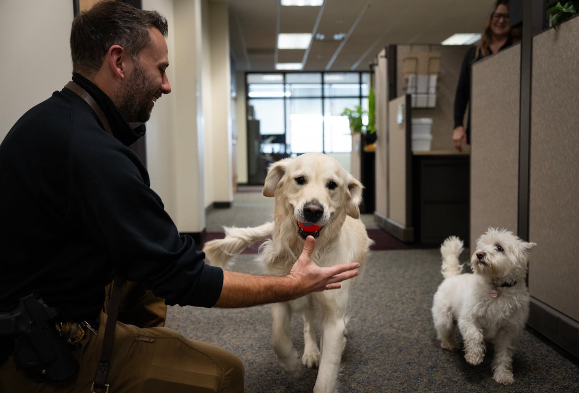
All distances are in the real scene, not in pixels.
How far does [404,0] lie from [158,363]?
24.8 feet

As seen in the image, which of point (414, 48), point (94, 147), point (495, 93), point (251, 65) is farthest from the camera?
point (251, 65)

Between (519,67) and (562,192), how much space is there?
743mm

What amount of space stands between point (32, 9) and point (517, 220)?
2442 millimetres

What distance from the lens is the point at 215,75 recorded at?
7938 millimetres

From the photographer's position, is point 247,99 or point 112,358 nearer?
point 112,358

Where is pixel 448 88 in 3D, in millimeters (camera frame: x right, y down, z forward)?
(1714, -1170, 4859)

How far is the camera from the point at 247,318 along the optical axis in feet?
8.30

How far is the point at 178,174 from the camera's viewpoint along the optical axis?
4.46 m

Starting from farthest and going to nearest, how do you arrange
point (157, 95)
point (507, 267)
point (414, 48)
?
point (414, 48), point (507, 267), point (157, 95)

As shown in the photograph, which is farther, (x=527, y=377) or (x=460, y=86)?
(x=460, y=86)

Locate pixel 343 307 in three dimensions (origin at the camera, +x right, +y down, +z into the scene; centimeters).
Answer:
(20, 40, 164)

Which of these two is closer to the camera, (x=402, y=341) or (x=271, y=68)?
(x=402, y=341)

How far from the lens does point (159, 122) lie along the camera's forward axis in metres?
3.80

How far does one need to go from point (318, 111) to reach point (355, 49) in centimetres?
337

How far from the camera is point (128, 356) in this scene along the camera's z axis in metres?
1.17

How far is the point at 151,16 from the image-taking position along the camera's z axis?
3.98ft

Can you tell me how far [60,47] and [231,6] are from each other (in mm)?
6181

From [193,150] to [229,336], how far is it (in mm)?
2565

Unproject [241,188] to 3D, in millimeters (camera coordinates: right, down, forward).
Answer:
(-1412, -232, 13195)

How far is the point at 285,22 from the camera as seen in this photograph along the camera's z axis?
8.43m

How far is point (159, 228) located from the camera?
104 cm

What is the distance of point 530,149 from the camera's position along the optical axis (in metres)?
2.24
